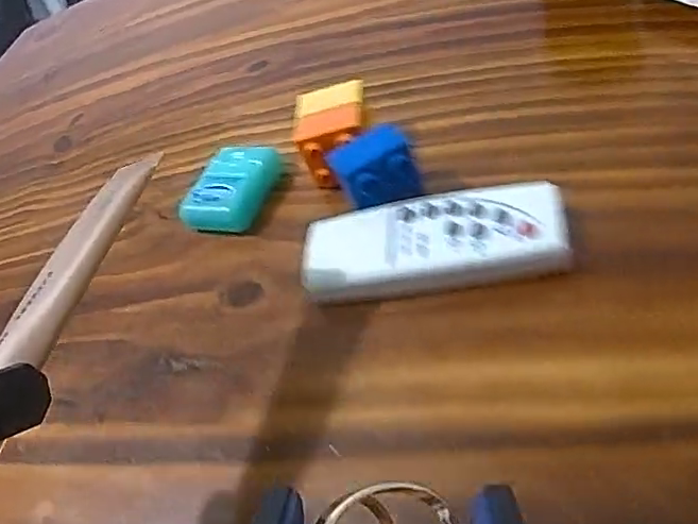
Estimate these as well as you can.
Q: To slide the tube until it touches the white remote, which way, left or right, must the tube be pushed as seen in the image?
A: Right.
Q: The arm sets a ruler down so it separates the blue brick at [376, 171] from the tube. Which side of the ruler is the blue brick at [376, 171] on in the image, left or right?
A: Right.
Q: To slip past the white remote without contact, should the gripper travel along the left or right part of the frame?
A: Left.
